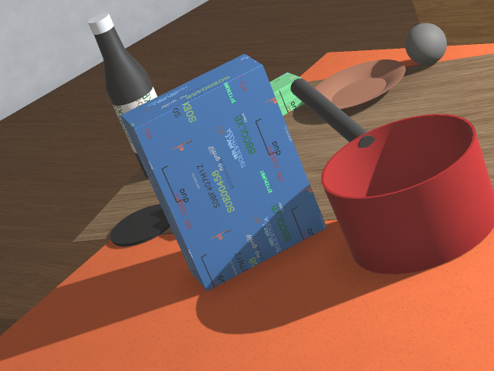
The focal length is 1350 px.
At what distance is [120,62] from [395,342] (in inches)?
26.22

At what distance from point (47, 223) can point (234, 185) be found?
250.9 cm

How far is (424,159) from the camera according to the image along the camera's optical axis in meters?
1.506

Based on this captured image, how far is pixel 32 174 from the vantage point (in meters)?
4.327

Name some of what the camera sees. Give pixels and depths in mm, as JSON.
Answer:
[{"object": "plate", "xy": [361, 83], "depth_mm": 1870}, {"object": "ball", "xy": [425, 43], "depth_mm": 1813}]

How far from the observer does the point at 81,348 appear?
150.9cm

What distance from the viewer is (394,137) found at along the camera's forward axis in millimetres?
1499

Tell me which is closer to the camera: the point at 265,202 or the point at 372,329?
the point at 372,329

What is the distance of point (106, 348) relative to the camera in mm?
1486

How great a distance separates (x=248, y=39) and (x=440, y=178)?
11.191ft

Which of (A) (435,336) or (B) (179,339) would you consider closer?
(A) (435,336)

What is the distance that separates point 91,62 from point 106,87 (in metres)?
3.306

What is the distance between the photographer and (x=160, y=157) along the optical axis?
144.8 centimetres

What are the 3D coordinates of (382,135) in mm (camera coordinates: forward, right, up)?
(1497, 150, 55)

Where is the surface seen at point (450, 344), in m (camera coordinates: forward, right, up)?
(1.255, 0.189, -0.147)

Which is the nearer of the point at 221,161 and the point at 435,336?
the point at 435,336

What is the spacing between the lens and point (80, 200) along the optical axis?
13.091 feet

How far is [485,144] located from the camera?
157.9 cm
